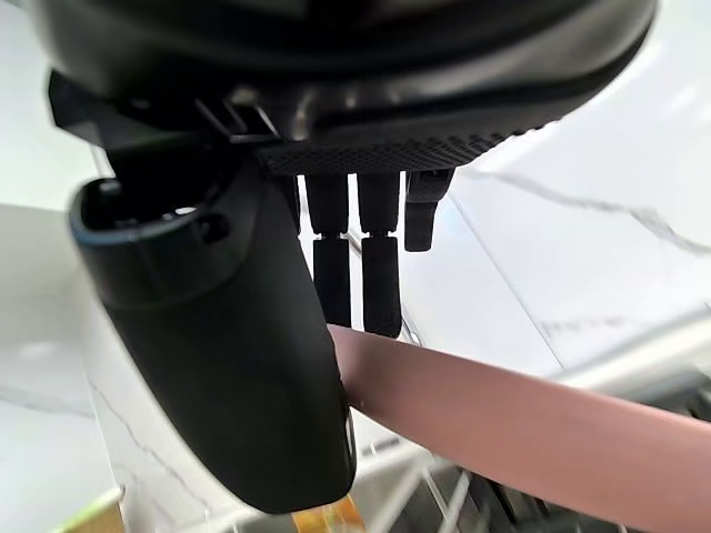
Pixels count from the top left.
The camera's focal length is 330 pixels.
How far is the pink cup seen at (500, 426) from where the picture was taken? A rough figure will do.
It's roughly 74 mm from the lens.
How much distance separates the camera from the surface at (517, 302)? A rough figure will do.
Approximately 430 mm.
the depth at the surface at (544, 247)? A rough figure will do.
416 mm or so.
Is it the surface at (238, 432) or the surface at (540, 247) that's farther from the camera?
The surface at (540, 247), by depth.
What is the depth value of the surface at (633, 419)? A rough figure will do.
That's 62 mm.
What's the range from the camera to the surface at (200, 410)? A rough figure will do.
I'd estimate 61 mm.
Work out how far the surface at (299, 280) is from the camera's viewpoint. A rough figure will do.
Around 60 mm.
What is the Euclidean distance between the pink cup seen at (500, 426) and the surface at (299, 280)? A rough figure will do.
The distance is about 55 mm.
